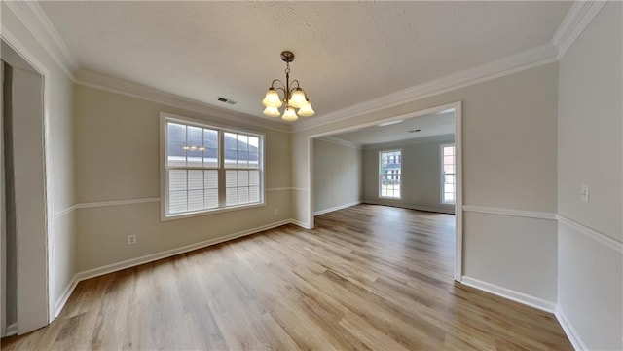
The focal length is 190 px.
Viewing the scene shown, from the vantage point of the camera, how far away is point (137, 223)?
2662 millimetres

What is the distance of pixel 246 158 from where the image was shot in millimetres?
4012

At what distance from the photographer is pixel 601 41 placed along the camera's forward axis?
3.93 feet

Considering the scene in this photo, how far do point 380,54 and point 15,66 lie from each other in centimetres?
297

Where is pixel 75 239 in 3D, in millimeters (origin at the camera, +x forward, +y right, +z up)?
(2229, -2703, -730)

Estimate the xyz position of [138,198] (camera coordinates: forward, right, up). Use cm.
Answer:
(267, -237, -31)

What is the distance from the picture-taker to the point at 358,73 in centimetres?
228

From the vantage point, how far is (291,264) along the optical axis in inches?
105

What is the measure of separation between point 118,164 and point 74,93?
869mm

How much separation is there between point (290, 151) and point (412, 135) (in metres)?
3.89

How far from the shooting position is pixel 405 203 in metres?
6.99

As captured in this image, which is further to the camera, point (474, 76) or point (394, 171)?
point (394, 171)

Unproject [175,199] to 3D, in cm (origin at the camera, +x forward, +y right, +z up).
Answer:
(305, -213, -37)

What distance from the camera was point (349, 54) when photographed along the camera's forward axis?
1.89 m

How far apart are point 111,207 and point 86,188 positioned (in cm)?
32

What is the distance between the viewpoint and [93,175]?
92.1 inches

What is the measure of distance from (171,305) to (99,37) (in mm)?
2478

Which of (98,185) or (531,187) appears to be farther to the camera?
(98,185)

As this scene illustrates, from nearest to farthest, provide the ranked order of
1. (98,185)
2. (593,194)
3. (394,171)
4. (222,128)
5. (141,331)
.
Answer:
(593,194), (141,331), (98,185), (222,128), (394,171)

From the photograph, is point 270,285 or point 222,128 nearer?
point 270,285

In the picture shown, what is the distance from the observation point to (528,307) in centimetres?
182

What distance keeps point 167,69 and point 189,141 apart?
49.3 inches

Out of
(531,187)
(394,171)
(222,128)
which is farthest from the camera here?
(394,171)
